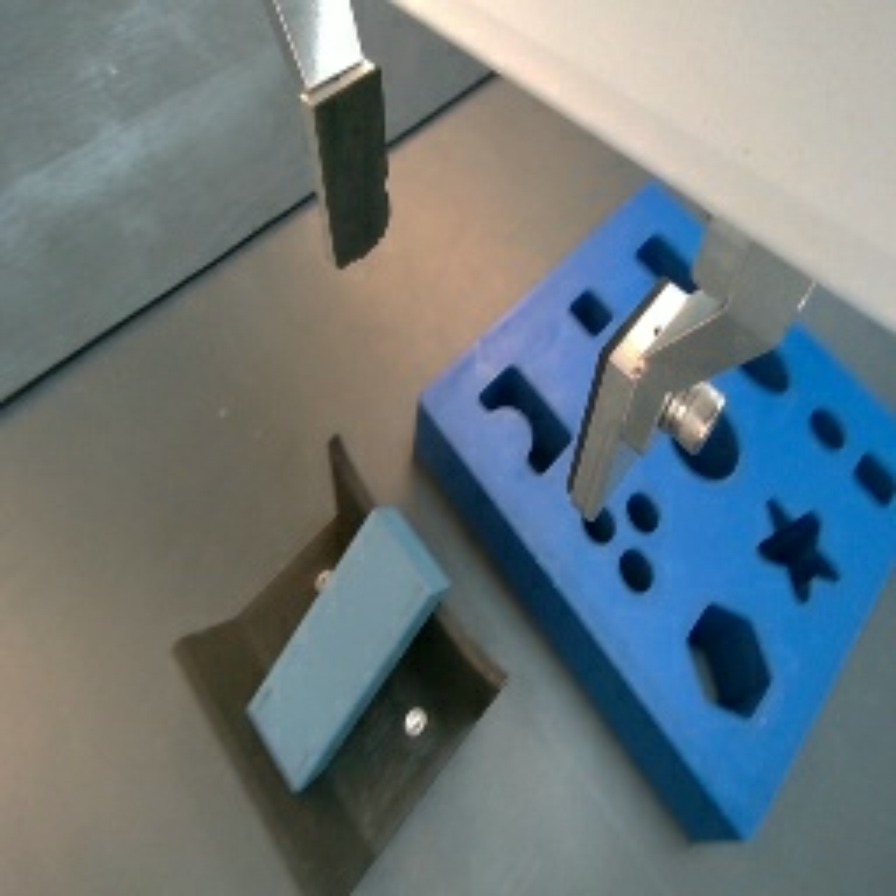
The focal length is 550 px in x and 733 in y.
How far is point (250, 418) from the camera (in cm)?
35.2
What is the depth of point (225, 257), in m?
0.398
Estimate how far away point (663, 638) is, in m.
0.274
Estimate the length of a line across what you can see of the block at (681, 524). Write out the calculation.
Actual size ≈ 23.3 cm
Edges: (554, 643), (843, 373)
Size in the image = √((843 − 554)² + (643 − 373)²) = 396 px
